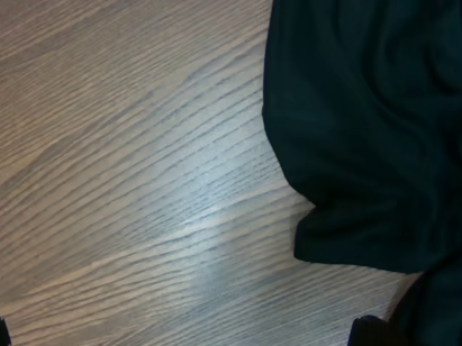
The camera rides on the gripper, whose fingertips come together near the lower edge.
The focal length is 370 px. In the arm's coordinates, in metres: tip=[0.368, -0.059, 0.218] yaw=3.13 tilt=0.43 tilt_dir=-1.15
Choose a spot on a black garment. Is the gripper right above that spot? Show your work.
Black garment: pixel (401, 102)
Going straight down, the gripper lands at: (228, 229)
Offset right in the image: about 0.128 m
Offset up in the image: about 0.099 m
Image right, in the arm's axes = (cos(yaw), sin(yaw)) = (cos(3.13), sin(3.13)) = (-1.000, 0.012)
Image up, in the arm's axes = (-sin(yaw), cos(yaw)) = (-0.012, -1.000)
Move = offset right * image right + offset up * image up = 0.128 * (-1.000, 0.012) + 0.099 * (-0.012, -1.000) = (-0.129, -0.097) m
Goal = tip + move = (0.368, -0.059) + (-0.129, -0.097) = (0.239, -0.156) m
Length of the move = sqrt((-0.129)^2 + (-0.097)^2) = 0.161 m
Lined up (within 0.02 m)? 0.161 >= 0.02, so no
